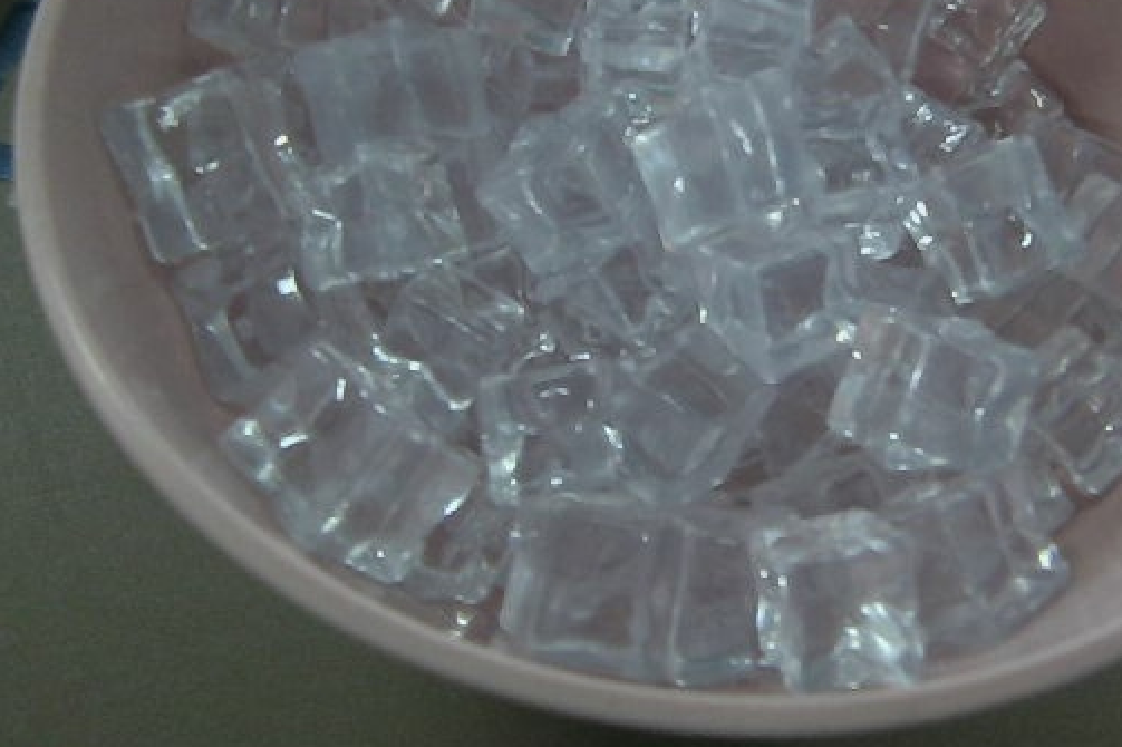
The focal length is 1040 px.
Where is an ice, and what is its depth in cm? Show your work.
Location: (835, 571)
Opposite edges: (759, 610), (915, 594)
Apparent size = √((915 - 759)² + (610 - 594)²) = 157 px
Actual size ≈ 2.1 cm
Distance from the camera = focal length · actual size / apparent size = 1040 · 2.1 / 157 = 13.9 cm
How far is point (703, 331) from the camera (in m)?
0.173
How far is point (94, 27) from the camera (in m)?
0.152
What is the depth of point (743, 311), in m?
0.173
